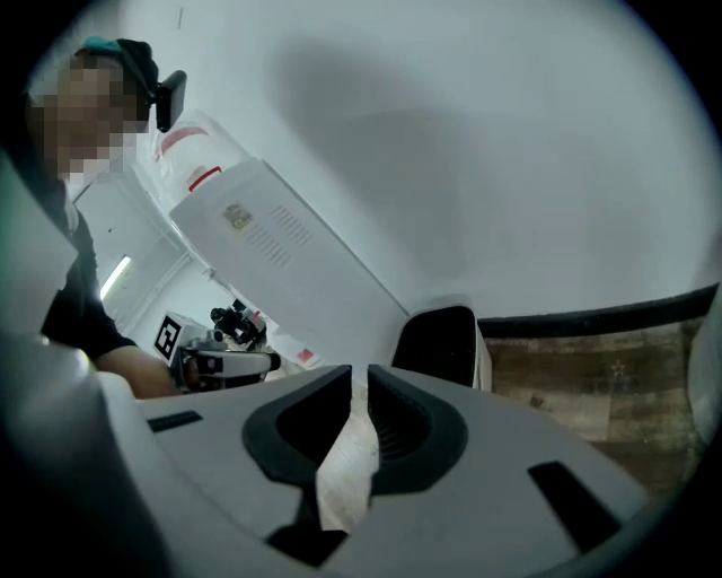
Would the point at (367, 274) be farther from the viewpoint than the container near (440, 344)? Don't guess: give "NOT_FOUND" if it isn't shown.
Yes.

